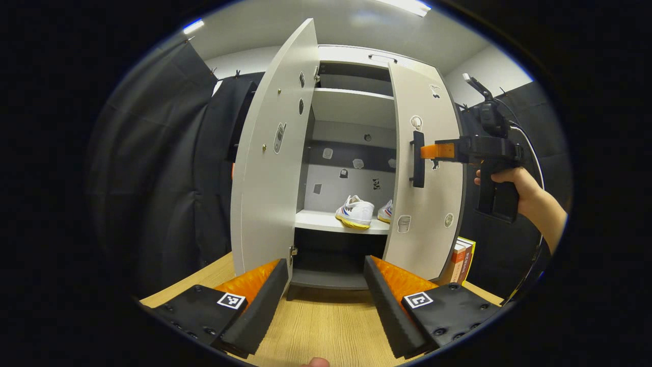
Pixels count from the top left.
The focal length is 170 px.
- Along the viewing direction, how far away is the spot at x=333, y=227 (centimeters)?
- ~41.6 centimeters
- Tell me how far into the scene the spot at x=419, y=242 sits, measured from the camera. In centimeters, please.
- ~33.4 centimeters
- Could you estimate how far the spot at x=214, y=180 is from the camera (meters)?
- ~0.839 meters
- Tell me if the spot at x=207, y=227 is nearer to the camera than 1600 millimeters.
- yes
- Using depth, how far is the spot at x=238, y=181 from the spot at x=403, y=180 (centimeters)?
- ~31.9 centimeters
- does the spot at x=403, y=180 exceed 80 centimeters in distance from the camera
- no
